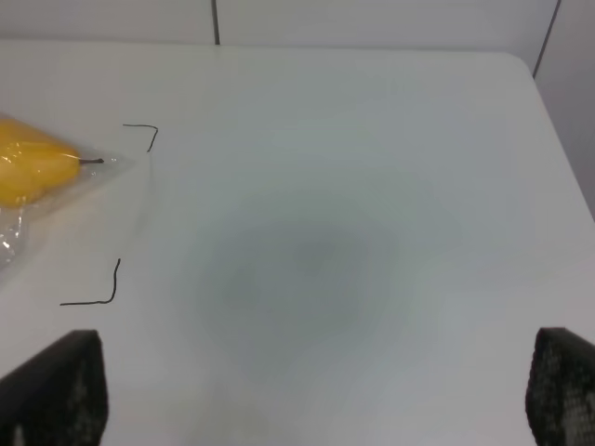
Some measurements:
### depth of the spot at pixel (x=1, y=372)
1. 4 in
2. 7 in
1. 4 in

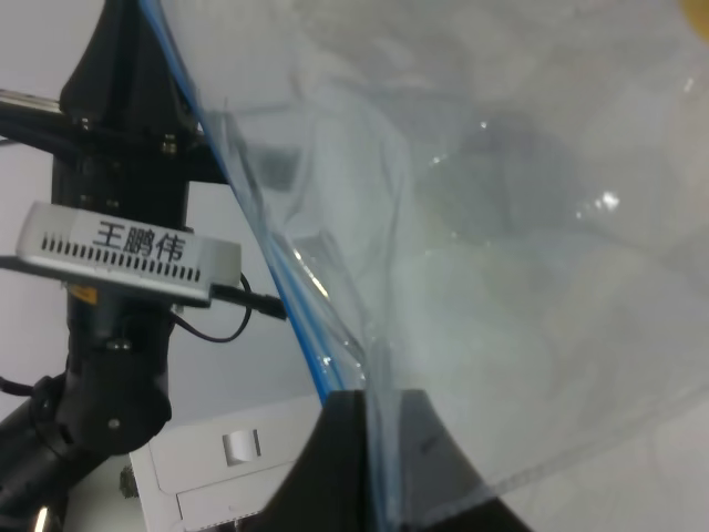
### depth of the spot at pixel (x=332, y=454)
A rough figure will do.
4 in

